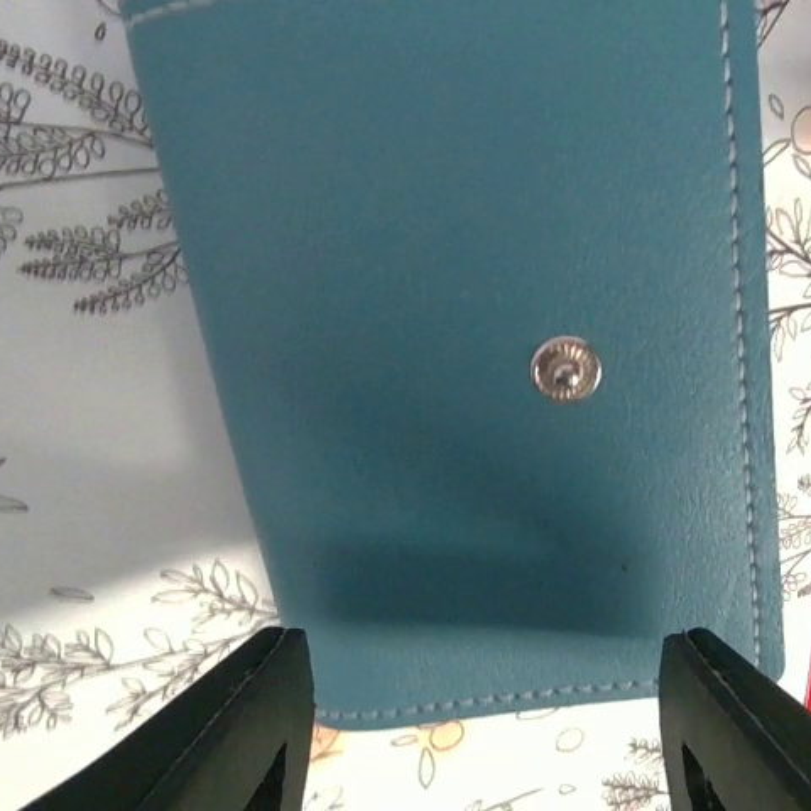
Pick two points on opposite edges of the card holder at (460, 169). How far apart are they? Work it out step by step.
Physical size ≈ 7.2 cm
Edges: (212, 365), (766, 341)
Size in the image = √((766 - 212)² + (365 - 341)²) = 555 px
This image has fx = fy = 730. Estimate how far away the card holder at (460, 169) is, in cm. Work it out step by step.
Distance = focal length · physical size / size in the image = 730 · 7.2 / 555 = 9.5 cm
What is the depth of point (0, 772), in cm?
11.1
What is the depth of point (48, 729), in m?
0.112
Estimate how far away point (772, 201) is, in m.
0.139
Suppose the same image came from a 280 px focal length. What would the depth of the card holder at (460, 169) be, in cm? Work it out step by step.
Distance = focal length · physical size / size in the image = 280 · 7.2 / 555 = 3.6 cm
